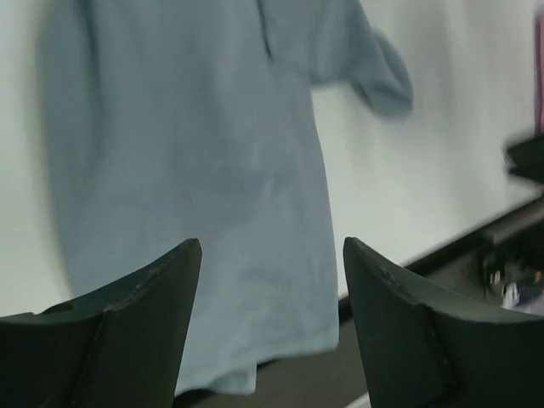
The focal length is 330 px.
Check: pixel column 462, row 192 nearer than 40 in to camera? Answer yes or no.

yes

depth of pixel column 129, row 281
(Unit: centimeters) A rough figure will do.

From the lens, pixel column 129, row 281 is about 9 cm away.

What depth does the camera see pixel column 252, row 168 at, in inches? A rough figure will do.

The depth of pixel column 252, row 168 is 12 in.

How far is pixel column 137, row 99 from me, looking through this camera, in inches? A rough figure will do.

In this image, the depth of pixel column 137, row 99 is roughly 10 in.

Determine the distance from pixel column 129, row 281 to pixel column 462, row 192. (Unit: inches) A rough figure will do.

distance from pixel column 129, row 281 to pixel column 462, row 192 is roughly 16 in

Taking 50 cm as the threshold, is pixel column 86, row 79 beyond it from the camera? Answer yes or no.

no

